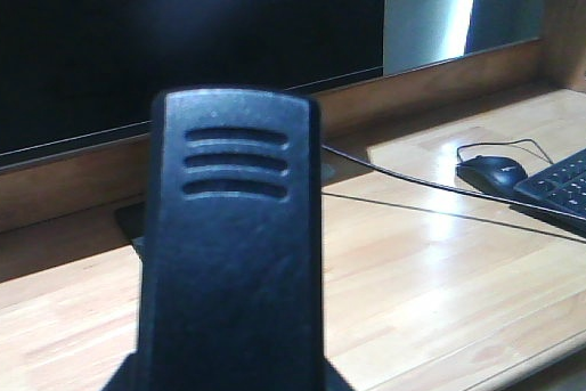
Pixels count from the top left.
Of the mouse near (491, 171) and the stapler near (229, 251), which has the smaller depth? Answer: The stapler
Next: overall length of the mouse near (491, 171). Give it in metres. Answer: ~0.089 metres
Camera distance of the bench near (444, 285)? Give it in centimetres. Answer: ~59.7 centimetres
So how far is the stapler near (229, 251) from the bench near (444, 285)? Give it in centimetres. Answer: ~55.1 centimetres
